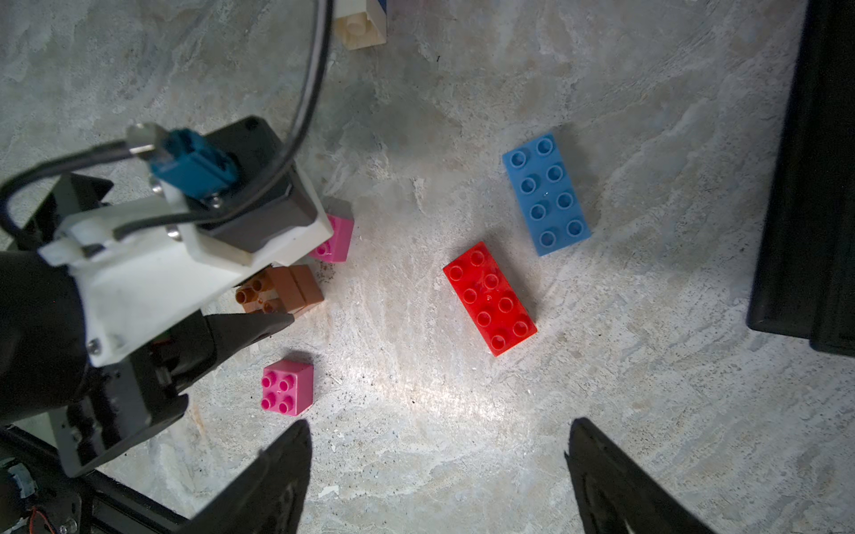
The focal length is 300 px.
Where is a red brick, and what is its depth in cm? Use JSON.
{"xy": [488, 297], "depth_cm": 18.7}
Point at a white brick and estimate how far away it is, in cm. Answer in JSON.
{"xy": [360, 24], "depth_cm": 19.7}
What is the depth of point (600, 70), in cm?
18.4
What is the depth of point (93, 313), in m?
0.108
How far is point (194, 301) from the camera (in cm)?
11.5
